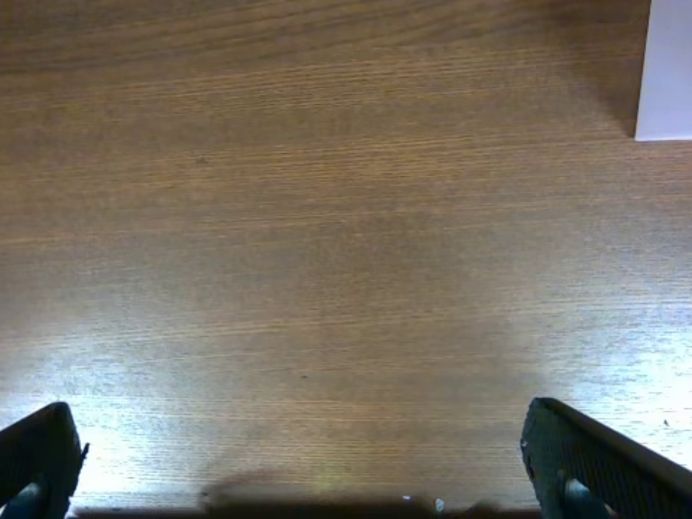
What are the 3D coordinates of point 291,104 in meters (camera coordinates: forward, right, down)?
(0.286, -0.034, -0.095)

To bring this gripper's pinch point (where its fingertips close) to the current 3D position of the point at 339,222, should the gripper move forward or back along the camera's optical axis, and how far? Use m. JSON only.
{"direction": "forward", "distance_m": 0.205}

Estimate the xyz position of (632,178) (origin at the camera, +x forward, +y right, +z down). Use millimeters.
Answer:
(291, 169, -48)

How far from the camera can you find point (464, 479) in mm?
332

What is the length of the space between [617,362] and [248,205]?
258 mm

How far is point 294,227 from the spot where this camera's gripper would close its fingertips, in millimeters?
215

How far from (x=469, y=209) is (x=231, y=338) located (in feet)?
0.582

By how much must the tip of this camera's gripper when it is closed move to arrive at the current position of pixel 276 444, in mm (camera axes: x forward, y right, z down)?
(237, -42, 99)

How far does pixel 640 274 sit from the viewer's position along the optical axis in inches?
11.88

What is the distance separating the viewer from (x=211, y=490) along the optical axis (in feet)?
1.117

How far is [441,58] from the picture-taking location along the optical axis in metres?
0.279

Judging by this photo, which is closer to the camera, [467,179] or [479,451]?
[467,179]

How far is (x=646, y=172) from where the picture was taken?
290 millimetres

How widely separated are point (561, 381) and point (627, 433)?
0.058 meters

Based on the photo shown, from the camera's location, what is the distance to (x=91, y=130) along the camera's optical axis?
0.955 feet

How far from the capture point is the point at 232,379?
32.3 cm

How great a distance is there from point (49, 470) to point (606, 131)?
1.024ft

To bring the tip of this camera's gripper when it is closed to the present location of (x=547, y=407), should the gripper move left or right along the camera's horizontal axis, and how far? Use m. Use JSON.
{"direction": "right", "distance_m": 0.047}

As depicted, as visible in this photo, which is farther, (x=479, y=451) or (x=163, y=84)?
(x=479, y=451)

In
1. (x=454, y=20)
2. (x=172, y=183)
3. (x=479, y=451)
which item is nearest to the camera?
(x=454, y=20)

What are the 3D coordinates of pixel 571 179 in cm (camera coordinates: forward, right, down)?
(29.2, 13.5, -4.8)

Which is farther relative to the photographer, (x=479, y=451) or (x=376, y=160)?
(x=479, y=451)

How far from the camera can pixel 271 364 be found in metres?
0.320

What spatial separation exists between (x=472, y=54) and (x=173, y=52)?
18.0 centimetres

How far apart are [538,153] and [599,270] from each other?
3.25 inches

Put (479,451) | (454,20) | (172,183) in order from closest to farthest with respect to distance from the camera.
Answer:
(454,20), (172,183), (479,451)

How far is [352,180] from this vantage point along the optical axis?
29.5cm
